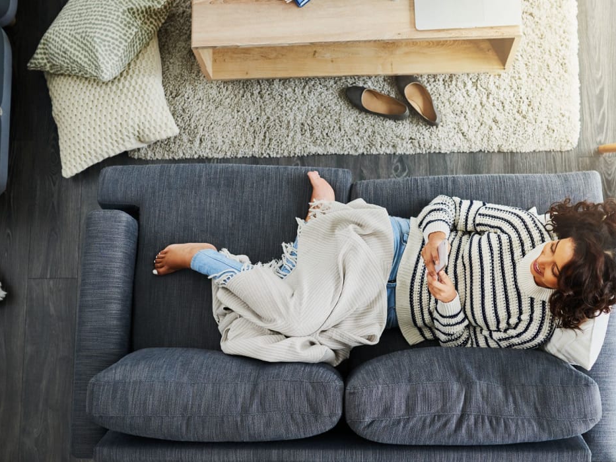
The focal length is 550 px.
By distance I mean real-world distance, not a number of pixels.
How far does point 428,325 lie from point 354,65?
1056 mm

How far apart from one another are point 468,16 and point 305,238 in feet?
2.90

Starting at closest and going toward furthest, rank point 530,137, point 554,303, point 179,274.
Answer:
point 554,303 → point 179,274 → point 530,137

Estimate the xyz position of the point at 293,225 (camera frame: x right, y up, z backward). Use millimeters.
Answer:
(-44, 18, -1731)

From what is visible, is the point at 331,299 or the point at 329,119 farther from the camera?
the point at 329,119

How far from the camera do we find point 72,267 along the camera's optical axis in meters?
2.21

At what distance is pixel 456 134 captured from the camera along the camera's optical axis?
2.12 m

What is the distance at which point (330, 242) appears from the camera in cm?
161

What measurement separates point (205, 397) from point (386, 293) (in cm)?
58

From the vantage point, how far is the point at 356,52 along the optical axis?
6.94 ft

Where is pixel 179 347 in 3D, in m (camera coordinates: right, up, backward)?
(-0.38, -0.35, -1.66)

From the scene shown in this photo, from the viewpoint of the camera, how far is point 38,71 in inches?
92.3

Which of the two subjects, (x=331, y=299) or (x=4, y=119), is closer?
(x=331, y=299)

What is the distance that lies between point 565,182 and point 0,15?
214 cm

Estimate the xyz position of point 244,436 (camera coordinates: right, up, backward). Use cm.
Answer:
(-15, -50, -136)

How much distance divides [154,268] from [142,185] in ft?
0.85

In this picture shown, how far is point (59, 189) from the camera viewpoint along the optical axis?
7.41ft

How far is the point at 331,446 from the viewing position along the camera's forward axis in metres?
1.38

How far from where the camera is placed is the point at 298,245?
167 centimetres

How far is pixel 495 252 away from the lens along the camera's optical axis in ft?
5.01

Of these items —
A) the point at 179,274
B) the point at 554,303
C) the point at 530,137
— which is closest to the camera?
the point at 554,303

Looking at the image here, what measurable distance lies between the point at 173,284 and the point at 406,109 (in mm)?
1092

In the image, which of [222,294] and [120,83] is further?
[120,83]
